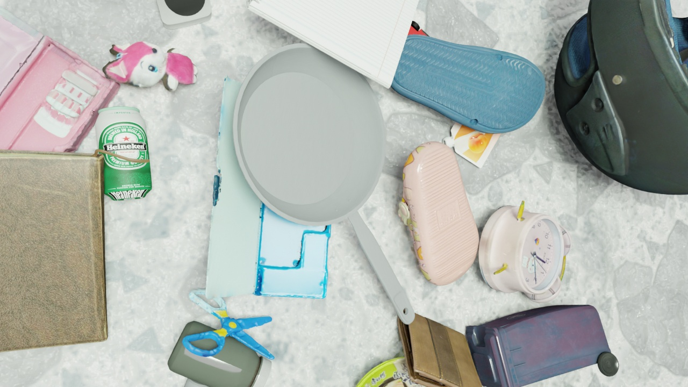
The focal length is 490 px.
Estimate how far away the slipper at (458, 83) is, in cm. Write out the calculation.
Edge pixels: (399, 59), (541, 105)
Real size across the line of sight ≈ 19.3 cm
Size in the image = √((541 - 399)² + (105 - 59)²) = 149 px
Distance from the camera = focal length · real size / size in the image = 490 · 19.3 / 149 = 63.5 cm
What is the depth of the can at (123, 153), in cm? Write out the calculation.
Edge pixels: (118, 106), (128, 199)
Real size across the line of sight ≈ 10.5 cm
Size in the image = √((128 - 118)² + (199 - 106)²) = 94 px
Distance from the camera = focal length · real size / size in the image = 490 · 10.5 / 94 = 54.7 cm
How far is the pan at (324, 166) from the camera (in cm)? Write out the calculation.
Edge pixels: (285, 47), (410, 322)
Real size across the line of sight ≈ 35.3 cm
Size in the image = √((410 - 285)² + (322 - 47)²) = 302 px
Distance from the camera = focal length · real size / size in the image = 490 · 35.3 / 302 = 57.3 cm
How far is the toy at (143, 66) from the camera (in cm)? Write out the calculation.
Edge pixels: (107, 62), (195, 80)
Real size across the line of sight ≈ 10.3 cm
Size in the image = √((195 - 107)² + (80 - 62)²) = 90 px
Distance from the camera = focal length · real size / size in the image = 490 · 10.3 / 90 = 56.1 cm
